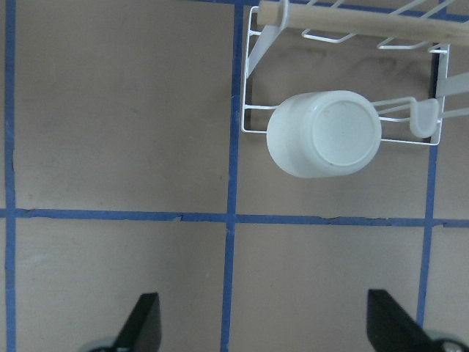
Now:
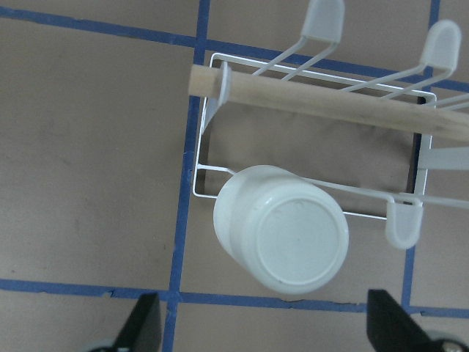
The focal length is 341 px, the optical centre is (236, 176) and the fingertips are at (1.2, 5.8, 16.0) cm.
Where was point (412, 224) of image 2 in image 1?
[432, 116]
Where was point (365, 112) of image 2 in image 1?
[391, 27]
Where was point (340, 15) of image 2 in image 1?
out of view
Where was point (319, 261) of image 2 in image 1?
[359, 149]
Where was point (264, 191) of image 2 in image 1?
[314, 99]
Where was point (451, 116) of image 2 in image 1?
[458, 26]
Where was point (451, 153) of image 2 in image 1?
[465, 77]
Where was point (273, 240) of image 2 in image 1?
[324, 133]
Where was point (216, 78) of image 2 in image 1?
[279, 9]
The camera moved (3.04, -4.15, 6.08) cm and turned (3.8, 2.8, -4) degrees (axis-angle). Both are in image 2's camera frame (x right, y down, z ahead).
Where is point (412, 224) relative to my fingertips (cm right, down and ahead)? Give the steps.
In image 1: (432, 116)
Lens distortion: small
Corrected for the turn = (432, 116) rotated by (-3.8, -2.8, 4) degrees = (412, 153)
Parallax in y = 153 - 224 = -71 px
Pixels from centre = 153 - 176 = -23 px
Depth = (focal length · move down - pixels from centre · move ahead) / parallax = (341 · (-4.15) - (-23) · 6.08) / (-71) = (-1415.15 - (-139.84)) / (-71) = -1275.31 / (-71) = 18.0 cm
Right of the camera = (x - centre x) · depth / focal length = (412 - 236) · 18.0 / 341 = 9.3 cm
Down from the camera = (y - centre y) · depth / focal length = (224 - 176) · 18.0 / 341 = 2.5 cm
Offset = (right, down, depth) - fingertips = (9.3, 2.5, 18.0) - (1.2, 5.8, 16.0) = (8.1, -3.3, 2.0) cm
Would the fingertips close on that exact spot? no
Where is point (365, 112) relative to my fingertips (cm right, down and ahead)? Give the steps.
In image 1: (391, 27)
Lens distortion: small
Corrected for the turn = (391, 27) rotated by (-3.8, -2.8, 4) degrees = (376, 66)
Parallax in y = 66 - 112 = -46 px
Pixels from centre = 66 - 176 = -110 px
Depth = (focal length · move down - pixels from centre · move ahead) / parallax = (341 · (-4.15) - (-110) · 6.08) / (-46) = (-1415.15 - (-668.8)) / (-46) = -746.35 / (-46) = 16.2 cm
Right of the camera = (x - centre x) · depth / focal length = (365 - 236) · 16.2 / 341 = 6.1 cm
Down from the camera = (y - centre y) · depth / focal length = (112 - 176) · 16.2 / 341 = -3.0 cm
Offset = (right, down, depth) - fingertips = (6.1, -3.0, 16.2) - (1.2, 5.8, 16.0) = (4.9, -8.8, 0.2) cm
Would the fingertips close on that exact spot? no
